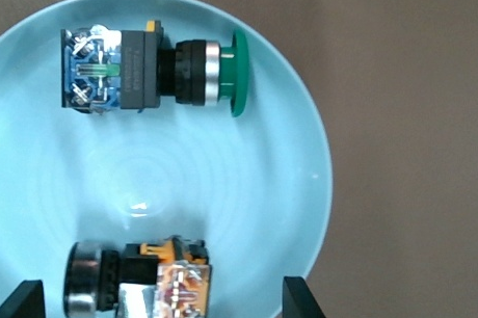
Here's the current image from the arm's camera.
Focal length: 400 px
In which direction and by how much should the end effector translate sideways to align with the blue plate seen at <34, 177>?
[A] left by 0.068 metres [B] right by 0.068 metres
[A]
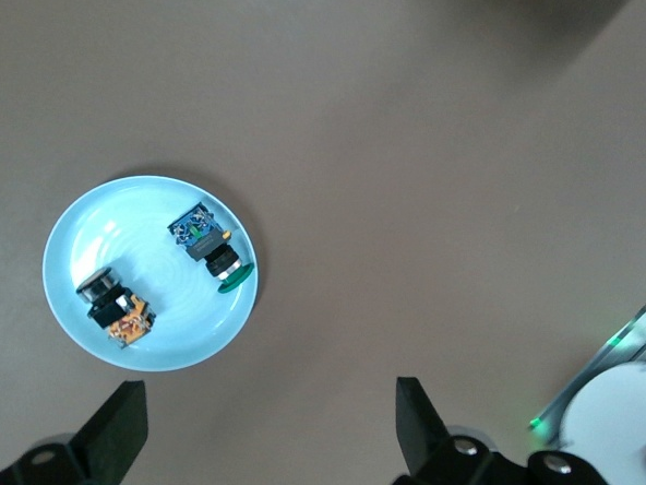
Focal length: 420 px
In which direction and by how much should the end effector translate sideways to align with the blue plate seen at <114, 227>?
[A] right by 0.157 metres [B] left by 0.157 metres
[B]
